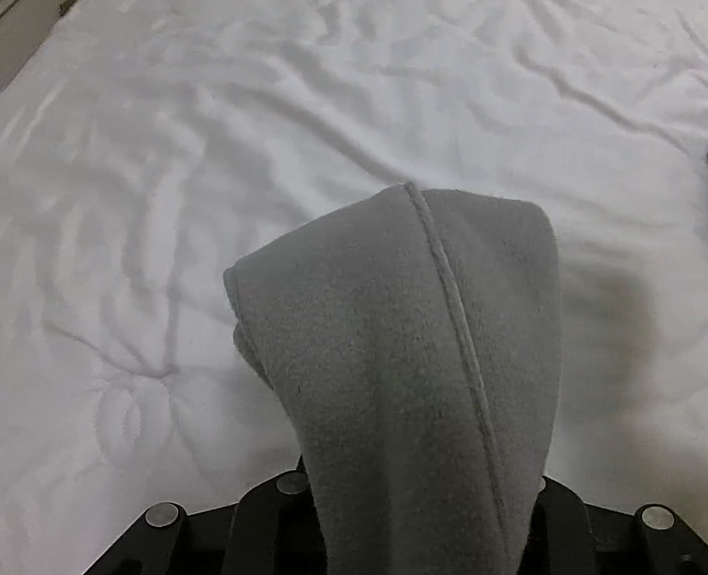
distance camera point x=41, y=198 275 millimeters or so.
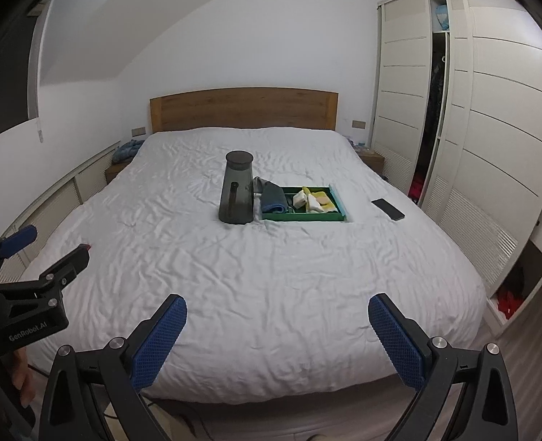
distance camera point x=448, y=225 1340 millimeters or so.
